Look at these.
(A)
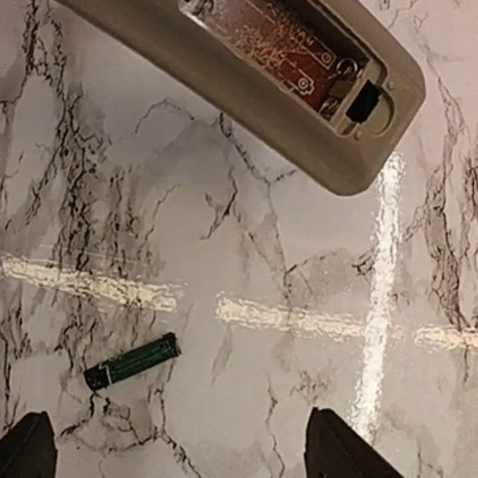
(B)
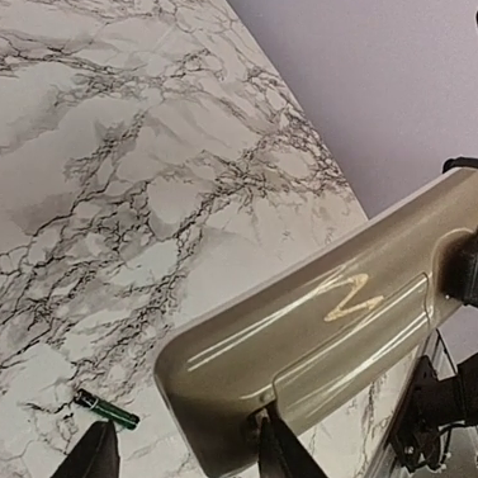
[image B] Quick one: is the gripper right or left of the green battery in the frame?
right

